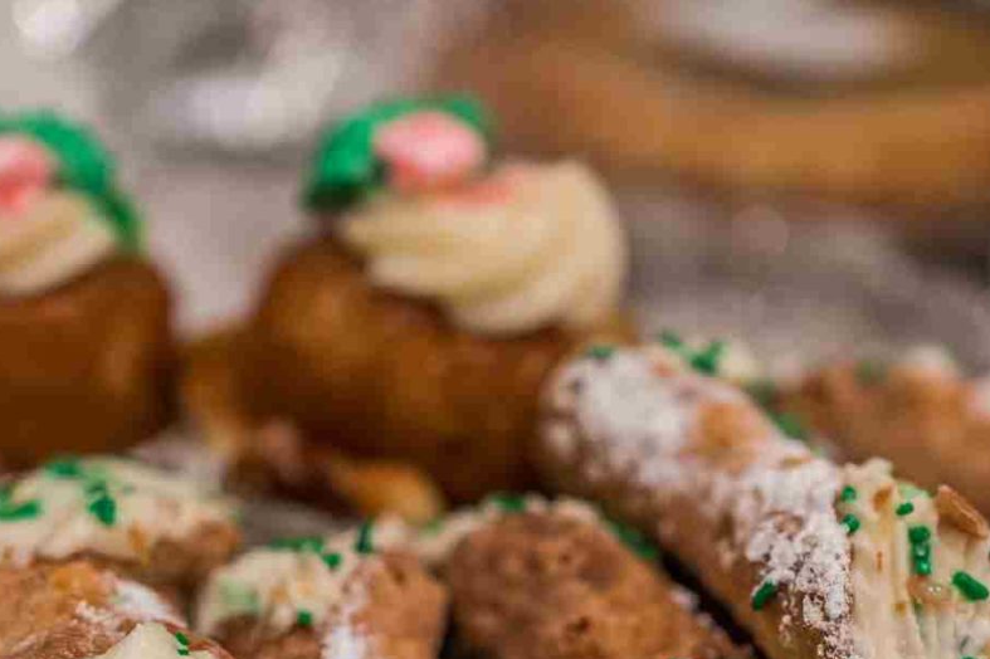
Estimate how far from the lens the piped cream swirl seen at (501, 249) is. 38.2 centimetres
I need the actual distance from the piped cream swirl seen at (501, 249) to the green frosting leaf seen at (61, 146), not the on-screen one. 6.8 centimetres
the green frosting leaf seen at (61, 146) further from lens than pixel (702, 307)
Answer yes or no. no
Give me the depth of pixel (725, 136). 50.3 centimetres
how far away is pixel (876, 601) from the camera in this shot 29.9 centimetres
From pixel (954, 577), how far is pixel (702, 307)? 21.4 centimetres
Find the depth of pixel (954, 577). 30.0 centimetres
